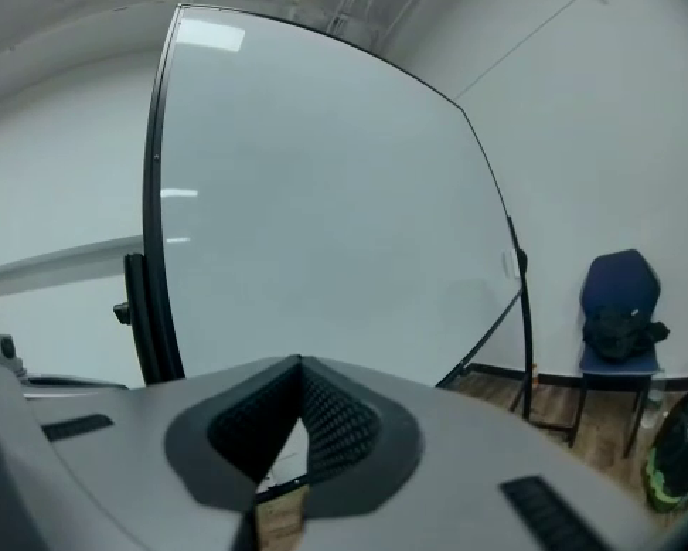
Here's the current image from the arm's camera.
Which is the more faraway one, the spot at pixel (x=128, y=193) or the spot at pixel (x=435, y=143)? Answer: The spot at pixel (x=128, y=193)
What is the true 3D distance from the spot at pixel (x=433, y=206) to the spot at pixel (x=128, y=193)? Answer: 127.2 centimetres
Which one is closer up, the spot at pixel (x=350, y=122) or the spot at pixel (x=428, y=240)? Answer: The spot at pixel (x=350, y=122)
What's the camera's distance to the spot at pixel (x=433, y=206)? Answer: 46.3 centimetres
